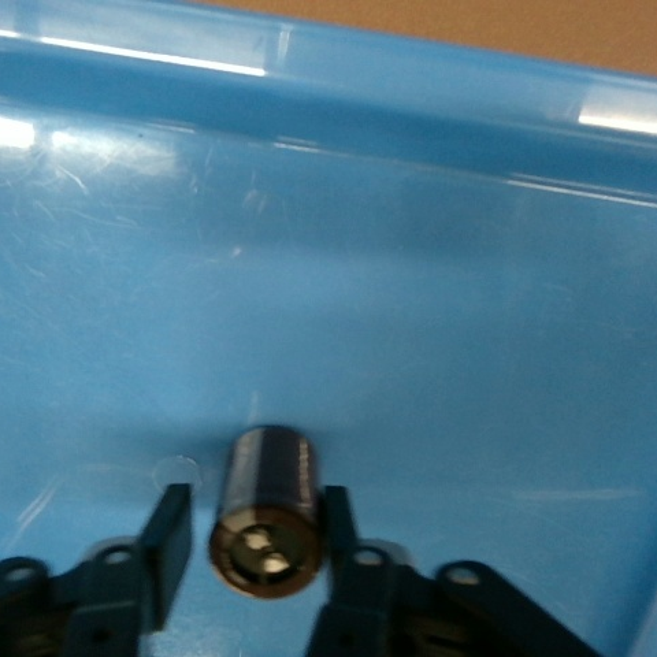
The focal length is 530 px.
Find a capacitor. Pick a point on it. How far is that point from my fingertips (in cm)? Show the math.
Where the fingertips would meet: pixel (254, 535), depth ≈ 16.4 cm
Capacitor: pixel (270, 511), depth ≈ 13.1 cm
Forward = object depth - fingertip depth = 13.1 - 16.4 = -3.3 cm
Right of the fingertips ≈ 0.6 cm
Down from the fingertips ≈ -1.8 cm
Straight-line distance = √(forward² + right² + down²) = √((-3.3)² + 0.6² + (-1.8)²) = 3.8 cm
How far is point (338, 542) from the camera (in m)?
0.127
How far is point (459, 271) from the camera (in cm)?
15.3
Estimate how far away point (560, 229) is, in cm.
14.9
